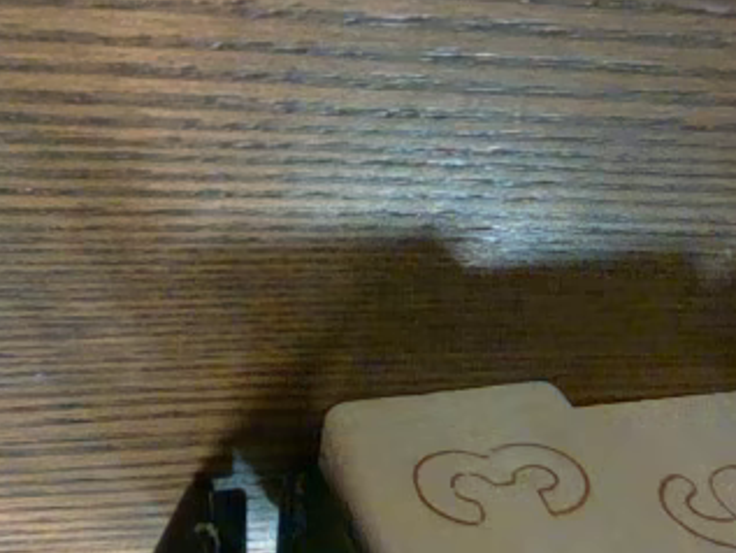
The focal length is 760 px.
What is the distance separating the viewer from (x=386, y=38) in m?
0.069

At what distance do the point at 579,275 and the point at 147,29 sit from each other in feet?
0.183

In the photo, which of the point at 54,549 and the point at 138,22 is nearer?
the point at 138,22

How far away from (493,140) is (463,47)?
0.035 ft

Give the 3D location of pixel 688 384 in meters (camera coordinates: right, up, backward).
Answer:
(0.041, -0.014, -0.108)

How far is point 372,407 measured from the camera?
0.091m

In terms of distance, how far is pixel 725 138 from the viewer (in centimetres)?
8.7

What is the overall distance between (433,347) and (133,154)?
1.66 inches

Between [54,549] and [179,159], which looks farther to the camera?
[54,549]

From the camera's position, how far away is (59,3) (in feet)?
0.192

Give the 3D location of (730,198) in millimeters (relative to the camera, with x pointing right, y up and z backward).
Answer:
(39, 9, -92)

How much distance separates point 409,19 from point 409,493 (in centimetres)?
4.7

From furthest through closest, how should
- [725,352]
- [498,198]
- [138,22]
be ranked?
[725,352]
[498,198]
[138,22]

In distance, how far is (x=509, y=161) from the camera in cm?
8.0

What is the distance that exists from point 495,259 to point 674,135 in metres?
0.022

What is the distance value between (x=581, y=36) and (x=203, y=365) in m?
0.051

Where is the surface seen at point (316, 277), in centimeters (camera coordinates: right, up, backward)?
(-0.6, 0.0, -8.1)

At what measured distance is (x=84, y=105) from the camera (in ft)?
0.208

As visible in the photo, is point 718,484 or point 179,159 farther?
point 718,484

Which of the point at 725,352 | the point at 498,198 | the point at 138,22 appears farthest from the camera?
the point at 725,352

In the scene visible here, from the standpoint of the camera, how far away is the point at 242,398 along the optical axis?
0.087 metres

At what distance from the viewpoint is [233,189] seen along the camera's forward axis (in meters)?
0.073

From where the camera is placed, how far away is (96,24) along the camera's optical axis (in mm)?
60
